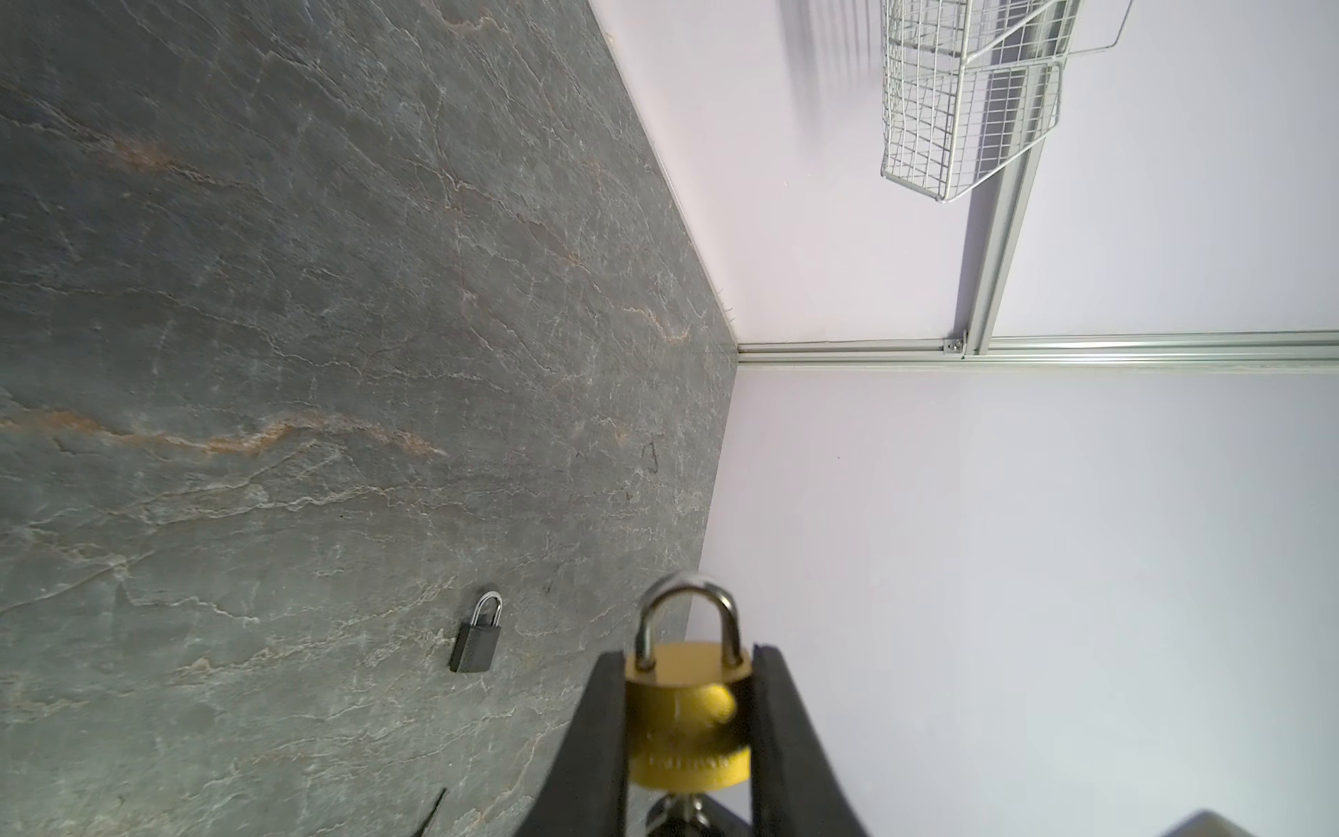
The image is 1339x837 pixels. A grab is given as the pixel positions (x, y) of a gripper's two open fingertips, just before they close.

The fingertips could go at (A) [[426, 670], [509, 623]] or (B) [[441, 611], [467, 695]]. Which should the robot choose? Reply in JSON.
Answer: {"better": "A", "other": "slips"}

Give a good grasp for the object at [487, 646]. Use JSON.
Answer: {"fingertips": [[460, 595], [483, 678]]}

